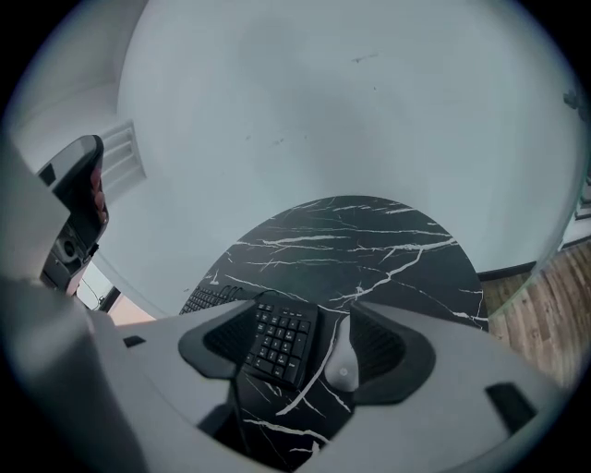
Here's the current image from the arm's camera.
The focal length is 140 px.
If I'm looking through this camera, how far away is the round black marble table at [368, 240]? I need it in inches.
Approx. 12.5 in
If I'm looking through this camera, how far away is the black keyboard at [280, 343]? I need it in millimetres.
Approx. 186 mm
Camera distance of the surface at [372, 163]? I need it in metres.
Approx. 0.430 m
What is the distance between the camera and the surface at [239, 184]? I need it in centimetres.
Approx. 70.9 cm
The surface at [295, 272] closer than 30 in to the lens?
Yes
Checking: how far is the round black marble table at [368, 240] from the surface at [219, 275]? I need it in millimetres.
Approx. 516 mm
